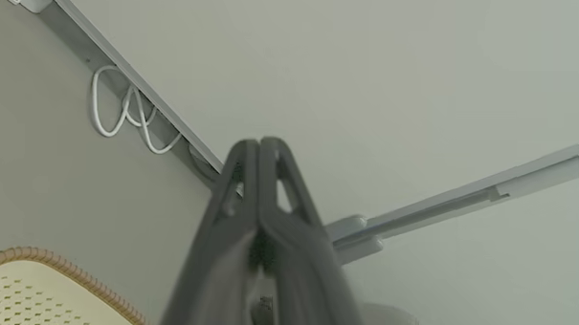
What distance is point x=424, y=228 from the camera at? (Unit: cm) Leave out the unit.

100.8

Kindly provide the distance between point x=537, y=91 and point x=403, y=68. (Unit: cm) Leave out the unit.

22.5

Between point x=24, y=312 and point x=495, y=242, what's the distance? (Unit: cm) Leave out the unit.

88.4

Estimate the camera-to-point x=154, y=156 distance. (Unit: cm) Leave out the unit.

88.4

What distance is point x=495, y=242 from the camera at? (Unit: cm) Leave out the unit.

101.4

